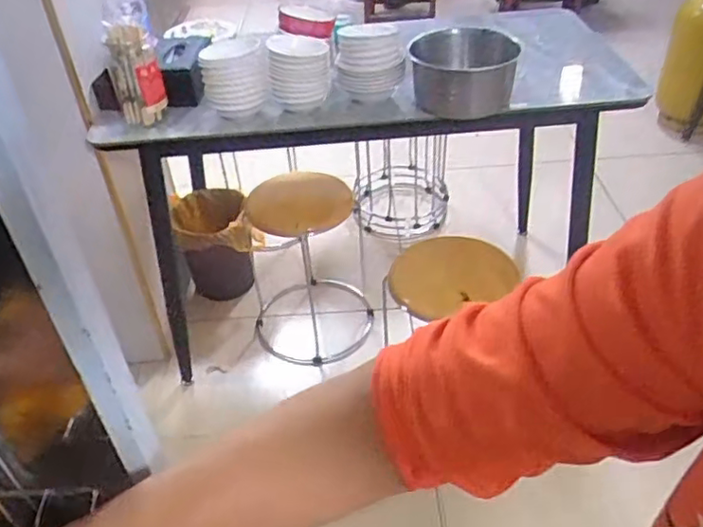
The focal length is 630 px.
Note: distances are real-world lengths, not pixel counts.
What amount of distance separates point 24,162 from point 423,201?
7.483 ft

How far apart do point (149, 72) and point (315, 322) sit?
36.16 inches

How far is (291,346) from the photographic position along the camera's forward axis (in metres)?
1.893

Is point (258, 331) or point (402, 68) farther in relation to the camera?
point (258, 331)

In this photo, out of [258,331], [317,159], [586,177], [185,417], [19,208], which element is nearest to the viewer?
[19,208]

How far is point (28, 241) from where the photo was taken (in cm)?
26.5

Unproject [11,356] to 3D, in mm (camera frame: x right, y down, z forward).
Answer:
(-236, 65, 438)

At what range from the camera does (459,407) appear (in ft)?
0.940

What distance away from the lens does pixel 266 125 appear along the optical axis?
138.5 cm

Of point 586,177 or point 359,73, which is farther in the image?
point 586,177

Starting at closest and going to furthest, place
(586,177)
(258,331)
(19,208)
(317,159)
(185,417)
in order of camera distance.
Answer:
(19,208) < (586,177) < (185,417) < (258,331) < (317,159)

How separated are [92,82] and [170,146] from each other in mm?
237

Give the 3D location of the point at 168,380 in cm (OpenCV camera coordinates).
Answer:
(-53.4, 34.1, 183.9)

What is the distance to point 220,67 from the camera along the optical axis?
1304 millimetres

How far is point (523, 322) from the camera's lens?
0.895ft

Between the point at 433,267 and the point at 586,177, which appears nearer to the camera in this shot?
the point at 433,267

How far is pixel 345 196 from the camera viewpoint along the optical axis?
1648 mm

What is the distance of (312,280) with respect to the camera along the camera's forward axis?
2.183 metres

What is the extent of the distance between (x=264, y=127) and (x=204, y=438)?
0.863 meters

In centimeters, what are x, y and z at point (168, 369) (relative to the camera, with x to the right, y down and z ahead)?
(-54.3, 31.3, 186.9)

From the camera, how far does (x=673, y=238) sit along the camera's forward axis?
0.730 ft

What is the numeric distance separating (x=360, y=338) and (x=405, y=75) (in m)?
0.884

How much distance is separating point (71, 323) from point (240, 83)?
3.635 feet
